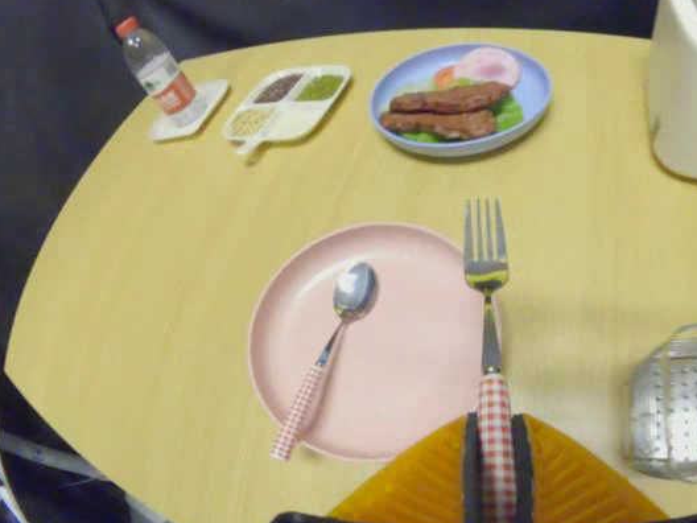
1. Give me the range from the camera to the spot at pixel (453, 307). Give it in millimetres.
318 millimetres
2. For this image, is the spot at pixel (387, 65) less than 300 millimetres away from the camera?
No
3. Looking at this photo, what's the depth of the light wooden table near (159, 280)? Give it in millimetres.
466 millimetres
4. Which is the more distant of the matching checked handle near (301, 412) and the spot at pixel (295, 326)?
The spot at pixel (295, 326)
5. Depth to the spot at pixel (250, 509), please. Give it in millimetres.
293 millimetres
